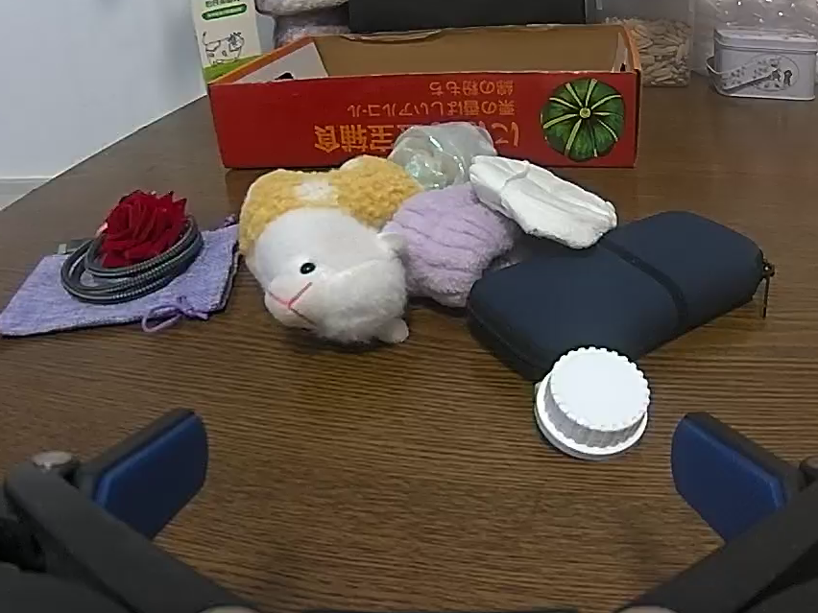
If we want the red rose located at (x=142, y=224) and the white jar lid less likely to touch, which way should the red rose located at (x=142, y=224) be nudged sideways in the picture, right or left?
left
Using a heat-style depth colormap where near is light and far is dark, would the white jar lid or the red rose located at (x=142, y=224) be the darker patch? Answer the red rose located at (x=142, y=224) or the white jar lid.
the red rose
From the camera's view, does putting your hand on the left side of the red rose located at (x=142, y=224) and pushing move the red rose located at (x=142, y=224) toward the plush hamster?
yes
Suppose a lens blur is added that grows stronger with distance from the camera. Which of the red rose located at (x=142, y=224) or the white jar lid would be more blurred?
the red rose
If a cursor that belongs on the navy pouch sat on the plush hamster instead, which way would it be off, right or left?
left
